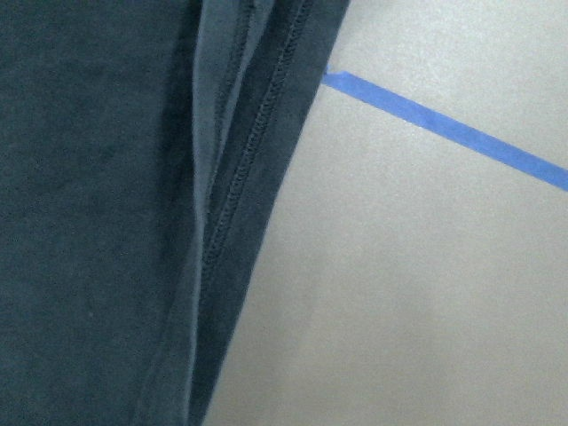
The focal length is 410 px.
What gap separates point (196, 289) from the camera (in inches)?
6.32

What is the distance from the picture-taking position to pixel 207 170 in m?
0.165

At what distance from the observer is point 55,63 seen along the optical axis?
6.45 inches

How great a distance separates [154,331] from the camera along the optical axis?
0.157 metres

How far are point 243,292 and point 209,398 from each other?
4.2 cm

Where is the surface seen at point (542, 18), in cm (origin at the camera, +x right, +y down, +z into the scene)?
(13.1, -9.9, 20.8)

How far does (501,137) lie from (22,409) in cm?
23.2

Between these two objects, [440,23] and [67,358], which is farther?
[440,23]

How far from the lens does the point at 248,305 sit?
0.563ft

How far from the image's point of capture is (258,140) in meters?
0.173

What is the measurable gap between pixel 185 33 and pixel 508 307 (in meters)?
0.187

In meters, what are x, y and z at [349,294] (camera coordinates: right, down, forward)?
(0.028, 0.036, 0.178)

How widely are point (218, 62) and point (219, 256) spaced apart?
79 mm

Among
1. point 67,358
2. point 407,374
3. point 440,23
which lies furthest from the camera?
point 440,23

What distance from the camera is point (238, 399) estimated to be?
0.167 m

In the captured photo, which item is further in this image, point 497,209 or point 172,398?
point 497,209

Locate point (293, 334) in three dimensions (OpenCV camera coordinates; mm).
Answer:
(3, 52, 173)

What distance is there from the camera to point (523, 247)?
0.191m

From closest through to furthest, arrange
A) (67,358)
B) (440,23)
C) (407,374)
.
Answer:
(67,358)
(407,374)
(440,23)

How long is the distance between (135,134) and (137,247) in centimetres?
4.5

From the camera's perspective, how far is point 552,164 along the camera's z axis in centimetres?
19.8

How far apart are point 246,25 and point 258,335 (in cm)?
13.0

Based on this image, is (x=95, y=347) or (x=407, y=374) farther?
(x=407, y=374)
